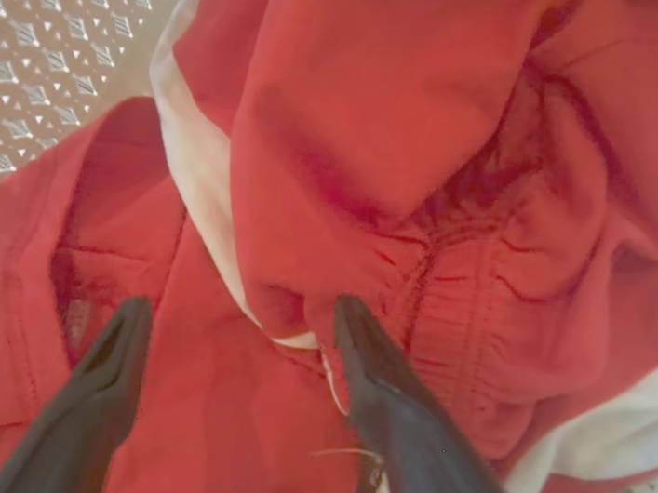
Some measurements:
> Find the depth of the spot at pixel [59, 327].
120 millimeters
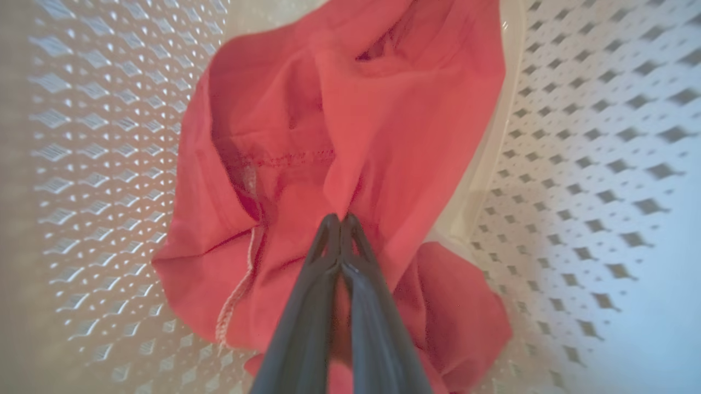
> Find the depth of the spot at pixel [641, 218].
99 millimeters
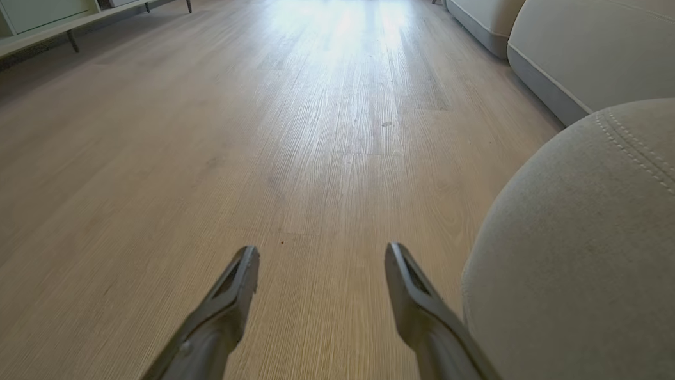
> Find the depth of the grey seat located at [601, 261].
186 millimeters
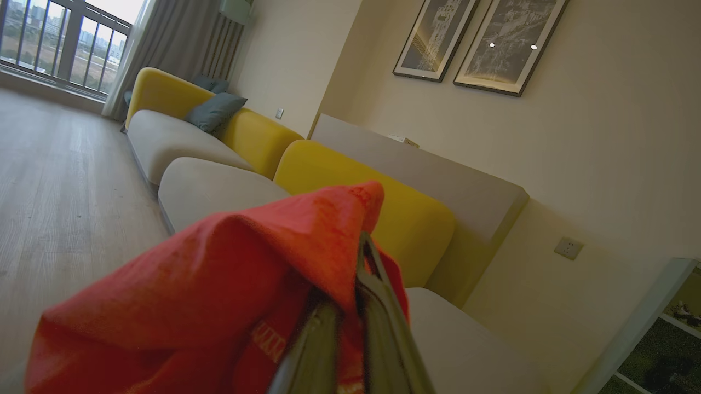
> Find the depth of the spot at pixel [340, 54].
1925 millimeters
